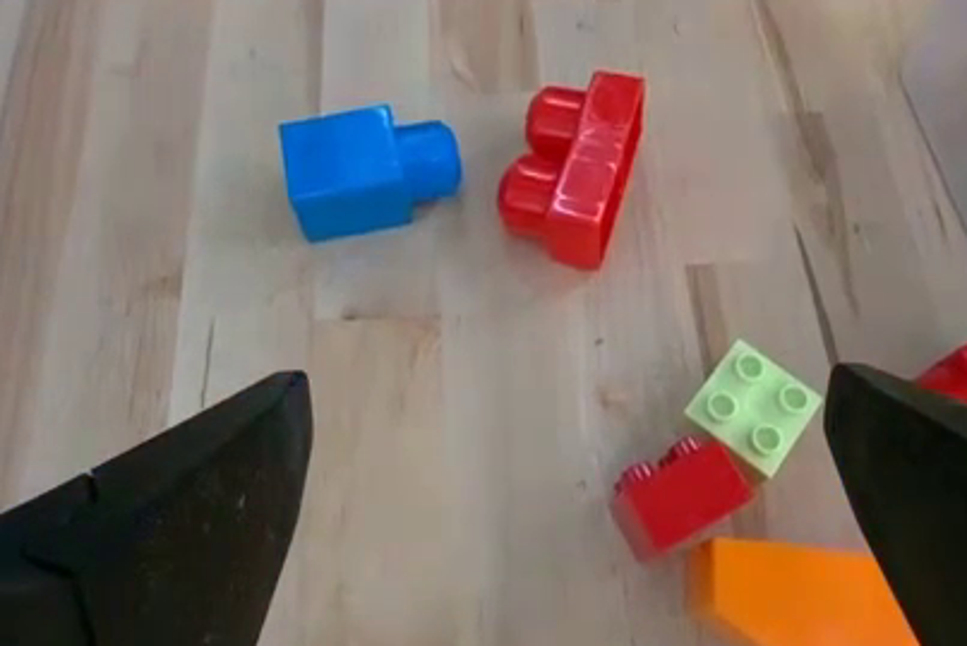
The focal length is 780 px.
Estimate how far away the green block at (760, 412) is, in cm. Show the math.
True size ≈ 3.1 cm
Opposite edges: (711, 377), (797, 439)
Size in the image = √((797 − 711)² + (439 − 377)²) = 106 px
Depth = focal length × true size / size in the image = 780 × 3.1 / 106 = 22.8 cm
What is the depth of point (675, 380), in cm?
26.2
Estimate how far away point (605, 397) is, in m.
0.259
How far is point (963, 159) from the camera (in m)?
0.283
